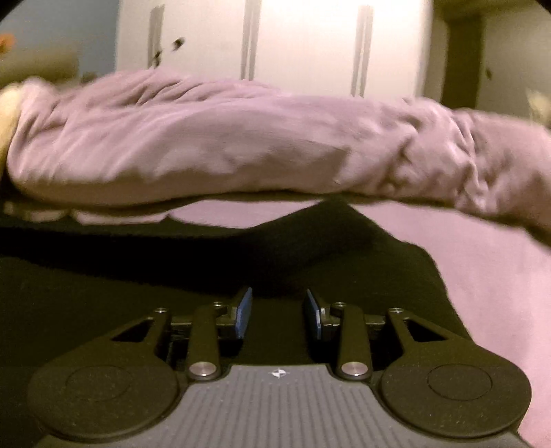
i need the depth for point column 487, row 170 Close to 0.297 meters.
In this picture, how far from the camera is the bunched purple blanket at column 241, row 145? I'd say 0.284 meters.
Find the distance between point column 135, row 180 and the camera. Looks like 0.270 meters.
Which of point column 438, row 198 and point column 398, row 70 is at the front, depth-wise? Going with point column 438, row 198.
